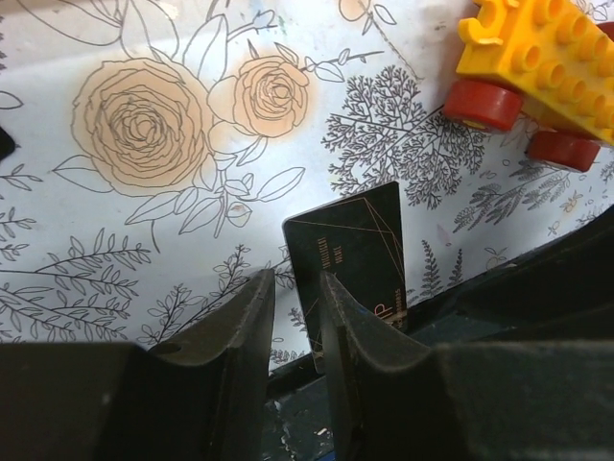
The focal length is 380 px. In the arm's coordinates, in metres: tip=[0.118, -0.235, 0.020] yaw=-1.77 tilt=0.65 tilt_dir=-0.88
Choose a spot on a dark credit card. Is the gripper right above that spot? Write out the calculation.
Dark credit card: pixel (348, 237)
Spot straight below the gripper: (288, 272)
Gap right in the image ≈ 0.027 m
Gap up in the image ≈ 0.012 m
Image right, in the arm's axes = (cos(yaw), sin(yaw)) = (cos(-1.77), sin(-1.77)) = (-0.198, -0.980)
Image up, in the arm's axes = (-sin(yaw), cos(yaw)) = (0.980, -0.198)
Move = gap right × image right + gap up × image up = 0.027 × (-0.198, -0.980) + 0.012 × (0.980, -0.198) = (0.006, -0.029) m
New position = tip + move = (0.118, -0.235) + (0.006, -0.029) = (0.124, -0.264) m
Distance to move = √(0.006² + (-0.029)²) = 0.030 m
Lined up (within 0.02 m)? 0.030 ≥ 0.02, so no
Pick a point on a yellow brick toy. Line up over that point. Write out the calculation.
Yellow brick toy: pixel (535, 58)
Spot straight below the gripper: (288, 272)
Gap right in the image ≈ 0.075 m
Gap up in the image ≈ 0.082 m
Image right, in the arm's axes = (cos(yaw), sin(yaw)) = (cos(-1.77), sin(-1.77)) = (-0.198, -0.980)
Image up, in the arm's axes = (-sin(yaw), cos(yaw)) = (0.980, -0.198)
Move = gap right × image right + gap up × image up = 0.075 × (-0.198, -0.980) + 0.082 × (0.980, -0.198) = (0.066, -0.090) m
New position = tip + move = (0.118, -0.235) + (0.066, -0.090) = (0.184, -0.325) m
Distance to move = √(0.066² + (-0.090)²) = 0.112 m
Lined up before the move (within 0.02 m)? 0.112 ≥ 0.02, so no
